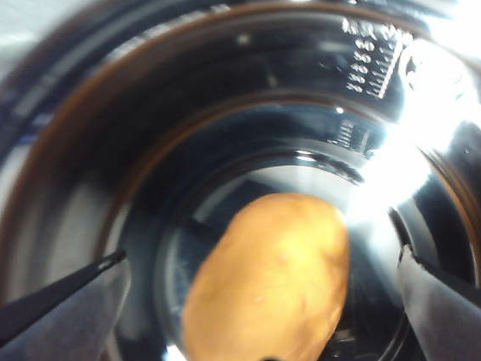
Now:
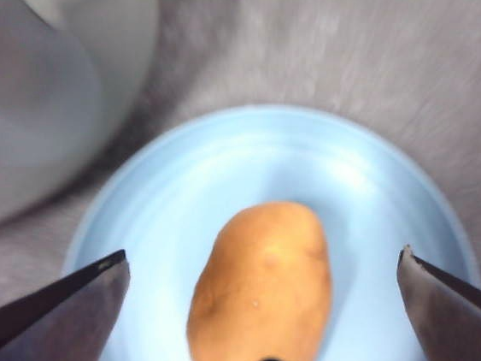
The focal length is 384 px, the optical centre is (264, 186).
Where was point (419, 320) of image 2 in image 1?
on the gripper
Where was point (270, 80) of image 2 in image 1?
out of view
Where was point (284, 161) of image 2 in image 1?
out of view
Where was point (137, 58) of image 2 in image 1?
out of view
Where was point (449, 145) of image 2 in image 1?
out of view
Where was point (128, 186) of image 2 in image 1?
out of view
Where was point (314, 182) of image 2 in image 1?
out of view
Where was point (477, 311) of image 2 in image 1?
on the gripper
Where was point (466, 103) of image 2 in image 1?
out of view
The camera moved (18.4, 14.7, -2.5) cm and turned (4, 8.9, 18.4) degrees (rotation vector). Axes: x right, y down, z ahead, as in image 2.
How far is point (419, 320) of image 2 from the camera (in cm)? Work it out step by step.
Match in image 1: it moves with the camera, so can't triangulate
Depth by eye ≈ 10.5 cm
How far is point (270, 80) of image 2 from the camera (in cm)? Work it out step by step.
Match in image 1: out of view, so can't triangulate
Depth by eye ≈ 25.1 cm
